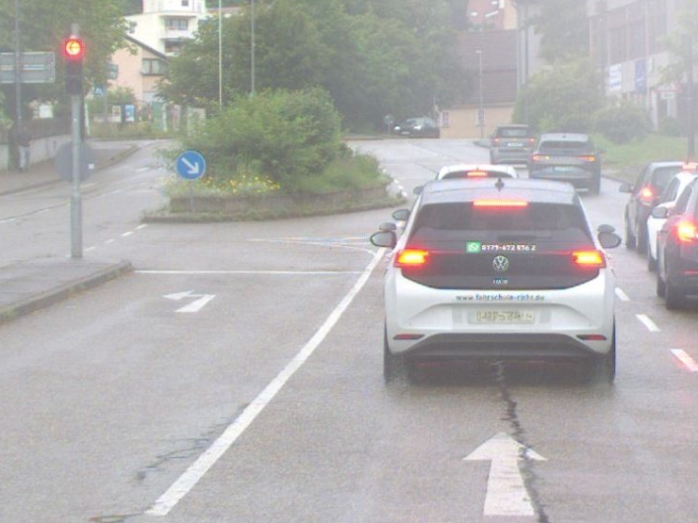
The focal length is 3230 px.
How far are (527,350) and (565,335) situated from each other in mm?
308

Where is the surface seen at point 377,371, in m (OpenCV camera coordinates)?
(0.23, 0.87, 25.68)

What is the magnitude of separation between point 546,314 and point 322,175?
45109 millimetres

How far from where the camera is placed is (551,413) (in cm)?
2178

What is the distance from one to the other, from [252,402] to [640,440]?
381 centimetres

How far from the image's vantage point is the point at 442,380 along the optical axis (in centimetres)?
2386

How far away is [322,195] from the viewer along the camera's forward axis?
6783 centimetres

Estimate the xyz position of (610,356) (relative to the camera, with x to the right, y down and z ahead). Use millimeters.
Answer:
(1917, 692, 23628)

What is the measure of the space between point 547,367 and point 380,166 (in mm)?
48393

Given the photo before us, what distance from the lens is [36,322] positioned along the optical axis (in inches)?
1281

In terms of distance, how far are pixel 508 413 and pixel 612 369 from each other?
212cm

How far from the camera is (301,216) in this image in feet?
218

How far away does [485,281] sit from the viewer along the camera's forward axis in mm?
23685

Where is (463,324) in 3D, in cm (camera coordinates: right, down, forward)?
(84, 46, 2367)

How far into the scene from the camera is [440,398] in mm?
23494

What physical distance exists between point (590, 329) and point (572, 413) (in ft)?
6.06

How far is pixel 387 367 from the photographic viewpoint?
87.7ft

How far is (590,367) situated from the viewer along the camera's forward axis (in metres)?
23.9
